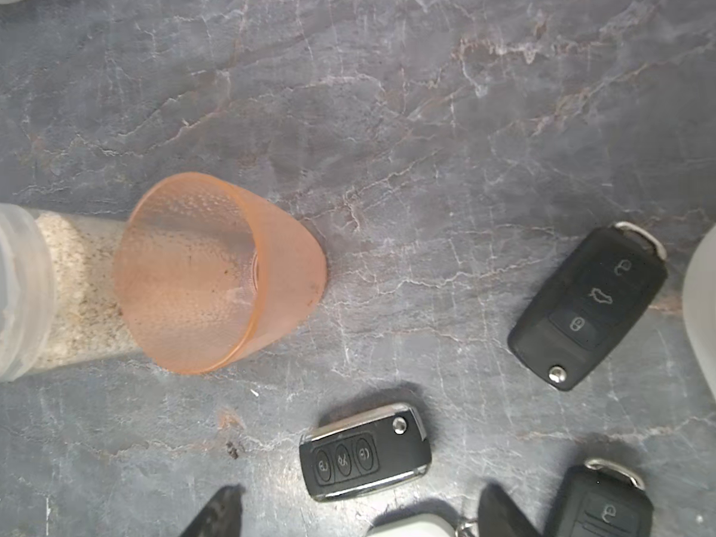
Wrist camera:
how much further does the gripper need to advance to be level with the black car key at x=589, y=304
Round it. 8 cm forward.
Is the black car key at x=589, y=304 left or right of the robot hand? My answer: right.
